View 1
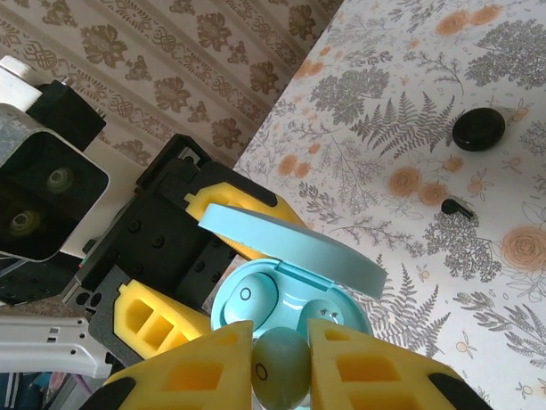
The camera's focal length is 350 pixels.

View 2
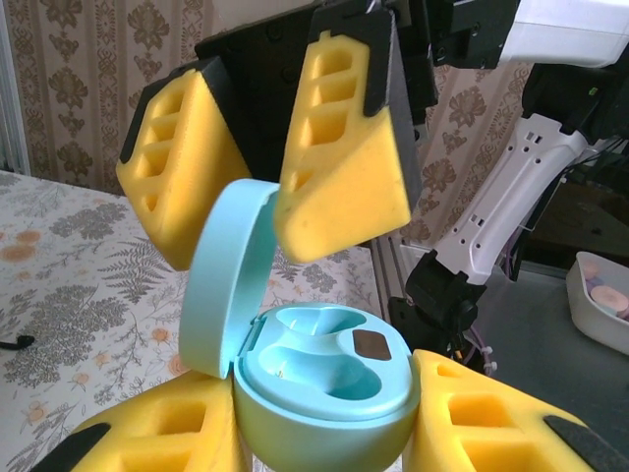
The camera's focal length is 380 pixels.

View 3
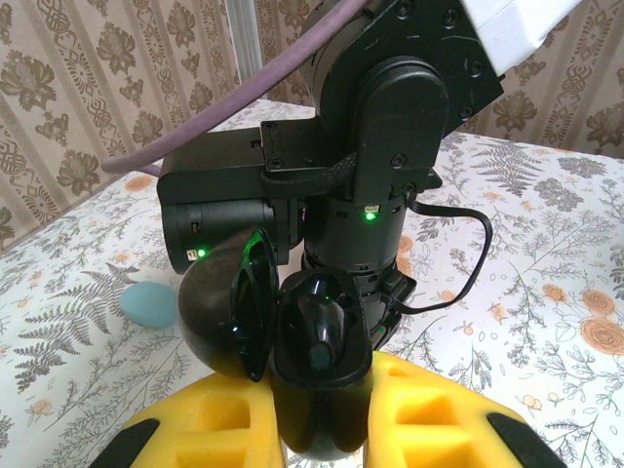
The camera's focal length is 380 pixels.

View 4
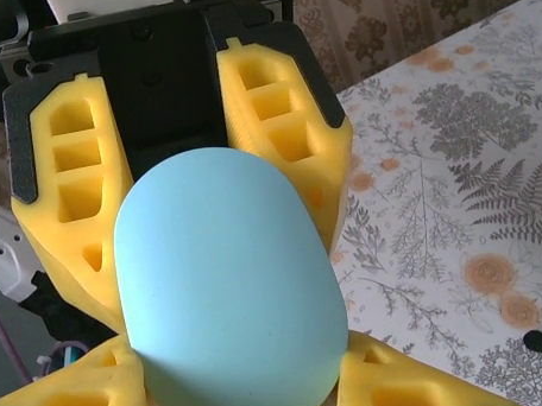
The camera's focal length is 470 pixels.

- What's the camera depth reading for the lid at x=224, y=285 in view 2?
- approximately 63 millimetres
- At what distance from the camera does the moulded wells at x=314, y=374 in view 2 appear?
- approximately 81 millimetres
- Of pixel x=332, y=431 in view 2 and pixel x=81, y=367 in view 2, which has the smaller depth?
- pixel x=332, y=431 in view 2
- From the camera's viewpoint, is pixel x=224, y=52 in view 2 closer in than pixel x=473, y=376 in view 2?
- no
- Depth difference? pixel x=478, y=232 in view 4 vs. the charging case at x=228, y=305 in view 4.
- approximately 372 millimetres
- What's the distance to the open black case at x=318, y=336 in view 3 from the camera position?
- approximately 67 millimetres
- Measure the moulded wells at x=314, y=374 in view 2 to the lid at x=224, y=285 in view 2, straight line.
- approximately 31 millimetres
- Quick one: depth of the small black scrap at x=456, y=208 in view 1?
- approximately 350 millimetres
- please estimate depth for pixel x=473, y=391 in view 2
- approximately 71 millimetres
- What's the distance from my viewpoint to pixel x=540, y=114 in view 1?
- approximately 338 millimetres
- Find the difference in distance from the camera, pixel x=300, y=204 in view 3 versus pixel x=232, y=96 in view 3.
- approximately 60 millimetres
